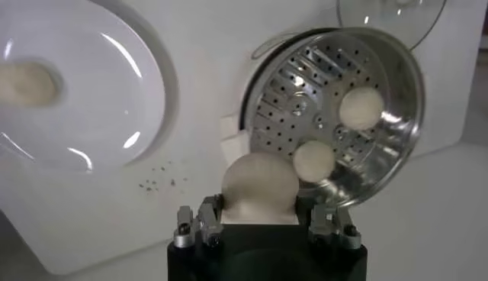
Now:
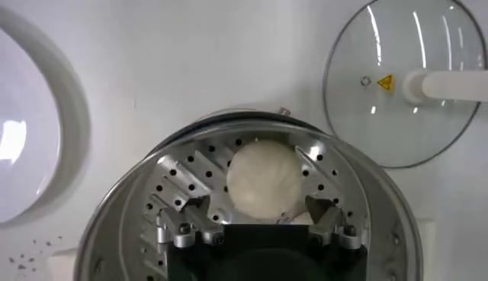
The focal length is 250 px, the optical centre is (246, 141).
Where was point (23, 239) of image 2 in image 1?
[145, 169]
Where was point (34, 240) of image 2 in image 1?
[153, 168]
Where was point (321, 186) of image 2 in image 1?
[358, 71]
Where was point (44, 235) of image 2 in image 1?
[157, 163]
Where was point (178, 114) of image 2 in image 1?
[236, 50]
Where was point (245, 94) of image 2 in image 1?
[282, 23]
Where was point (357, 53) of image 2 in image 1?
out of view
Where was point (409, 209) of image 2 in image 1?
[417, 63]
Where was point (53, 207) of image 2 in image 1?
[160, 141]
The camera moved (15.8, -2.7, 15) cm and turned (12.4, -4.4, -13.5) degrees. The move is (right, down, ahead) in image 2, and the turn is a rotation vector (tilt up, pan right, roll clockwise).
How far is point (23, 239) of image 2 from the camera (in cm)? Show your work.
In image 1: (145, 169)
Lens distortion: small
With the camera's turn undone = (145, 169) rotated by (-12.4, 4.4, 13.5) degrees = (153, 201)
Shift in x = 153 − 23 = 130 px
Pixels from centre = 153 − 246 = -93 px
Depth = (focal length × move right − pixels from centre × move ahead) / shift = (250 × 15.8 − (-93) × 15) / 130 = (3950 − (-1395)) / 130 = 5345 / 130 = 41.1 cm
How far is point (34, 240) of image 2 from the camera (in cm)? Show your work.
In image 1: (153, 168)
Lens distortion: small
With the camera's turn undone = (153, 168) rotated by (-12.4, 4.4, 13.5) degrees = (161, 202)
Shift in x = 161 − 34 = 127 px
Pixels from centre = 161 − 246 = -85 px
Depth = (focal length × move right − pixels from centre × move ahead) / shift = (250 × 15.8 − (-85) × 15) / 127 = (3950 − (-1275)) / 127 = 5225 / 127 = 41.1 cm
